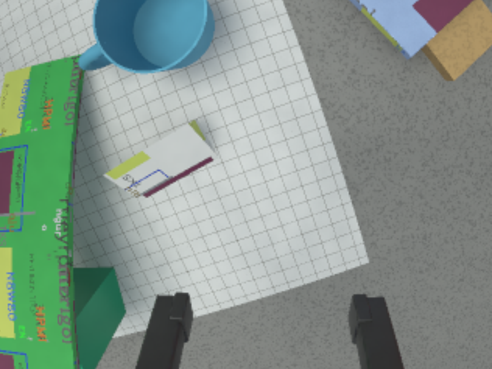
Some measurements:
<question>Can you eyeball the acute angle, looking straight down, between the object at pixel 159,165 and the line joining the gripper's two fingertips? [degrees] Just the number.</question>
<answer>28</answer>
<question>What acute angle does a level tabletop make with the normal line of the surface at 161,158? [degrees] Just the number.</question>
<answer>45</answer>
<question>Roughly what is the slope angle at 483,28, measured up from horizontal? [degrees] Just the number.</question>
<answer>0</answer>
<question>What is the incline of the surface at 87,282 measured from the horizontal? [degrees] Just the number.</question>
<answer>90</answer>
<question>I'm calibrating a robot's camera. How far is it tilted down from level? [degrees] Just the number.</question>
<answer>74</answer>
